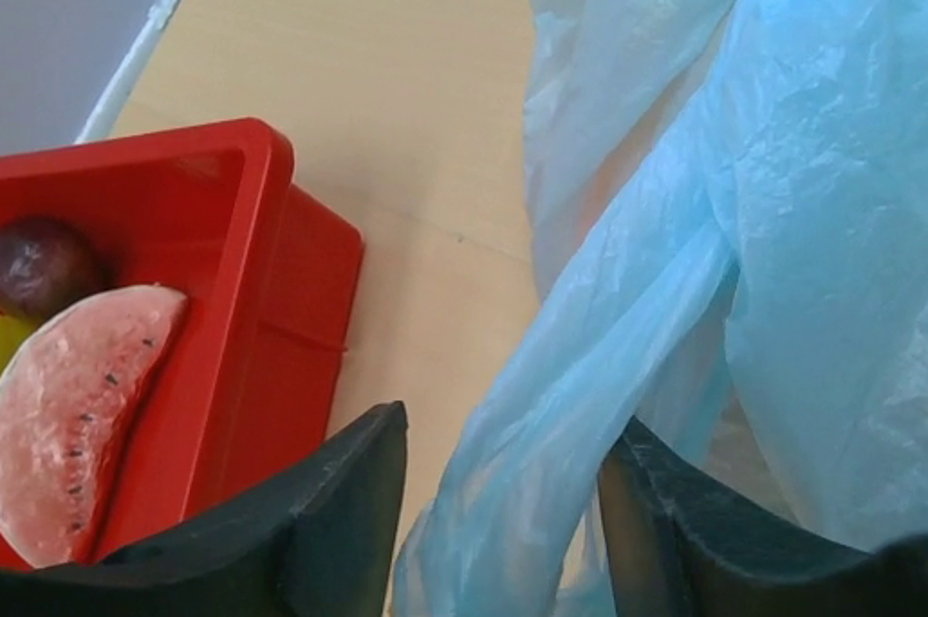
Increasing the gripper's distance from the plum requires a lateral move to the right.
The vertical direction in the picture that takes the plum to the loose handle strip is down.
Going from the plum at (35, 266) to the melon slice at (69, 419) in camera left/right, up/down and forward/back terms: 1.2 inches to the right, 3.0 inches down and 0.7 inches back.
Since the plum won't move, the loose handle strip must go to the left in the image to meet it.
